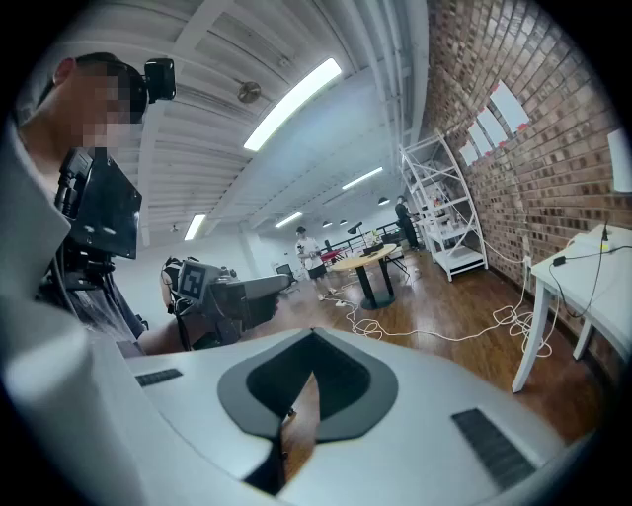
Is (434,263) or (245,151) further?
(434,263)

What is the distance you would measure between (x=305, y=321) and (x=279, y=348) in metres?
2.395

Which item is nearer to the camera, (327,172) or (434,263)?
(434,263)

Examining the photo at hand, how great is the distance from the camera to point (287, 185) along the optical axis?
364.2cm

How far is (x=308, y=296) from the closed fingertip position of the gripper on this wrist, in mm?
3307

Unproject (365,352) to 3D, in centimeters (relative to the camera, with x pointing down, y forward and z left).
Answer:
(5.5, 7.0, -2.8)

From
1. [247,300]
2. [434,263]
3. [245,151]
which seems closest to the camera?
[247,300]

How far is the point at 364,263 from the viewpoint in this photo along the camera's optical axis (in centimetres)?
162.3

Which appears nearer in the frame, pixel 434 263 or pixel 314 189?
pixel 434 263

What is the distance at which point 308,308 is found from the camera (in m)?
2.658

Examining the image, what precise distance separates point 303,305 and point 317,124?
125.93 inches

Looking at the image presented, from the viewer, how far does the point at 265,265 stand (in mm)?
4656

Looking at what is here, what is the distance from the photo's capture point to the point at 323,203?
15.083ft

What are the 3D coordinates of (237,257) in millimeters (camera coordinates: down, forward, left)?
(203, 4364, 2421)

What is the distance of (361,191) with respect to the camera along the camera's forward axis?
443.5 centimetres

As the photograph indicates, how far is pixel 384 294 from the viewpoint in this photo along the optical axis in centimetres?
205.4

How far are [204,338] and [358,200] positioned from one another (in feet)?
15.992

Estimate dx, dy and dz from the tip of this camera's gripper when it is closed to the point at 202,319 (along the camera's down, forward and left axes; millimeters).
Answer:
(61, 94, 179)

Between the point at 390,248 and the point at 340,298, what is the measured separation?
1.298 meters

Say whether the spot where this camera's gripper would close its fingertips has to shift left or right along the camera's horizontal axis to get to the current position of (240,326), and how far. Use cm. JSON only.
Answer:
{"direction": "left", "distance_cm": 11.6}

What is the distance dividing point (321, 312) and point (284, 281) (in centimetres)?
230.6

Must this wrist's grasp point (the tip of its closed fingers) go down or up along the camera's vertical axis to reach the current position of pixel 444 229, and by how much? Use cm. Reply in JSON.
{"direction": "up", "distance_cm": 33.3}

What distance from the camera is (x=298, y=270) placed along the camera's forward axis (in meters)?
4.807

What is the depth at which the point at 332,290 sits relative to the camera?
298.2 centimetres

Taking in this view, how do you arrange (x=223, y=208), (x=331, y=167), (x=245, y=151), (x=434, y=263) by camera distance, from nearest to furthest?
1. (x=245, y=151)
2. (x=434, y=263)
3. (x=223, y=208)
4. (x=331, y=167)

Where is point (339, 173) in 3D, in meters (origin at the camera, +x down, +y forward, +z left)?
(-2.121, 3.794, -0.662)

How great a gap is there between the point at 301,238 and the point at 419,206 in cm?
231.7
